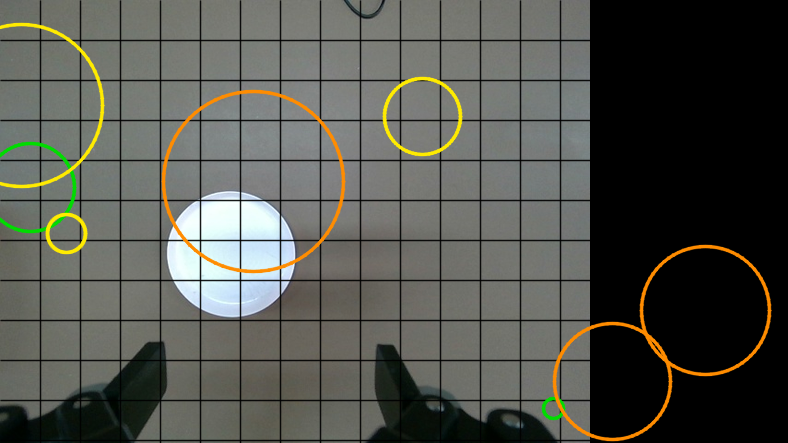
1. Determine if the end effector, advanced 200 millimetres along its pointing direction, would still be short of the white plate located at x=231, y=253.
Yes
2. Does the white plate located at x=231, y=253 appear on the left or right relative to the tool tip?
Left
